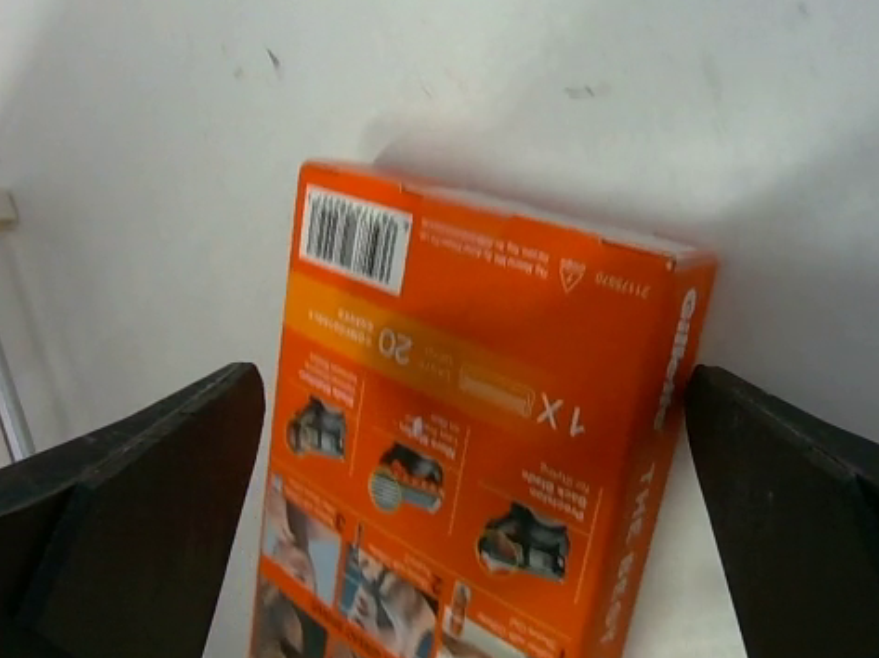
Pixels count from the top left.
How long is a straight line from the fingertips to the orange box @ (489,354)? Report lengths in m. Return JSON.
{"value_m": 0.010}
